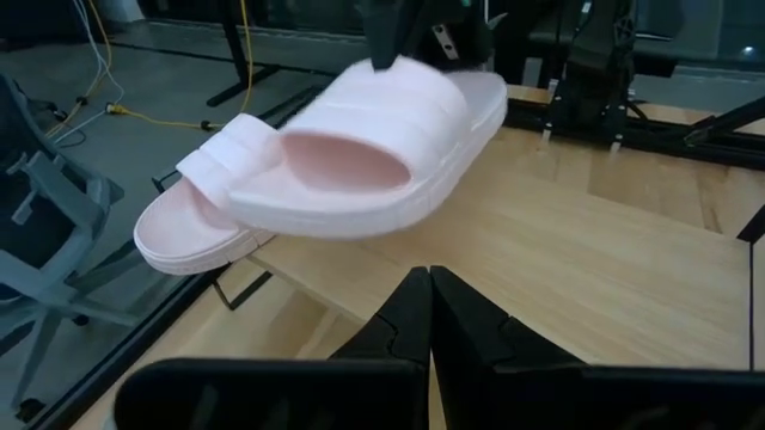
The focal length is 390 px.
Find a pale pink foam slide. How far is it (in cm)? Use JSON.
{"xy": [189, 238], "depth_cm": 27.3}
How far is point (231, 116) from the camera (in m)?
2.81
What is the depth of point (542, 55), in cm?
94.8
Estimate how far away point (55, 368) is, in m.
1.38
